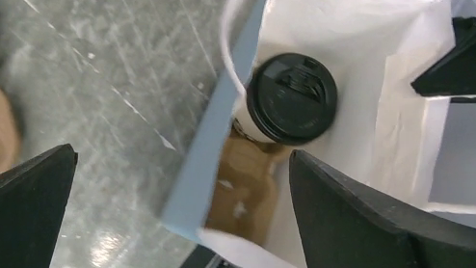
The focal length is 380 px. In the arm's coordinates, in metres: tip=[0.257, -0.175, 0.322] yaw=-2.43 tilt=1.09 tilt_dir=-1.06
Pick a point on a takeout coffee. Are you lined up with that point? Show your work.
Takeout coffee: at (292, 98)
Where the gripper would land if lowered vertically: (98, 169)
Gap right in the picture ~ 0.139 m
Gap up in the picture ~ 0.058 m
Picture right, in the arm's axes = (cos(yaw), sin(yaw)) = (cos(-2.43), sin(-2.43)) = (-0.757, -0.653)
Picture up, in the arm's axes = (-sin(yaw), cos(yaw)) = (0.653, -0.757)
Move = gap right * picture right + gap up * picture up = 0.139 * (-0.757, -0.653) + 0.058 * (0.653, -0.757) = (-0.067, -0.135) m
Goal = tip + move = (0.257, -0.175) + (-0.067, -0.135) = (0.190, -0.310) m
Length of the move = sqrt((-0.067)**2 + (-0.135)**2) = 0.151 m
Lined up (within 0.02 m)? 0.151 >= 0.02, so no
